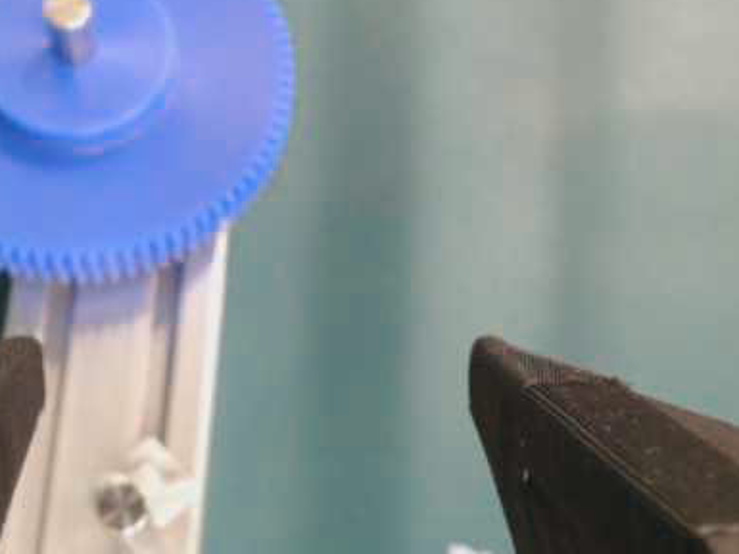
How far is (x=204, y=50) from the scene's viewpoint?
0.34 metres

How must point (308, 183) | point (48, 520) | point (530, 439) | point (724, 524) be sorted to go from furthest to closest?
point (308, 183)
point (48, 520)
point (530, 439)
point (724, 524)

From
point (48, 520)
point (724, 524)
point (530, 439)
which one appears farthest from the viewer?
point (48, 520)

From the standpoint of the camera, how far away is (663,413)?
128 millimetres

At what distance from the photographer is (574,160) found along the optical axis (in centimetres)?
40.3

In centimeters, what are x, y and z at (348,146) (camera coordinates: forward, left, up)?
(39.7, 0.7, 4.2)

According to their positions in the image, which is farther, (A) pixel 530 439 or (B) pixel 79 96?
(B) pixel 79 96

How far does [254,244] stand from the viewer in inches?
14.92

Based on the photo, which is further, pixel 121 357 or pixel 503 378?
pixel 121 357

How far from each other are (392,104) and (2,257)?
0.475 feet

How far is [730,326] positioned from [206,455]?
167 mm

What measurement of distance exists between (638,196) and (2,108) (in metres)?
0.20

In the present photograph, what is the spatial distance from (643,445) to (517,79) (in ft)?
1.01

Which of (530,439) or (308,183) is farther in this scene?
(308,183)

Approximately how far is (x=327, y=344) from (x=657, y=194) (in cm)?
12.0

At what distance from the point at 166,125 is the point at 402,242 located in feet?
0.30

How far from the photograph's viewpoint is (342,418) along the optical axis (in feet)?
1.18

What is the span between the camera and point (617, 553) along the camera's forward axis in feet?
0.38

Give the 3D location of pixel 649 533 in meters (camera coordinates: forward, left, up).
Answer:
(0.107, -0.024, -0.022)

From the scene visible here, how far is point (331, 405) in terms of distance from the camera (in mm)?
361

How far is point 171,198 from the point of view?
0.32m

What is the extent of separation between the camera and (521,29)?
1.382 feet

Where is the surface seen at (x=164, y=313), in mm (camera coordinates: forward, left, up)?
(342, 58, -10)
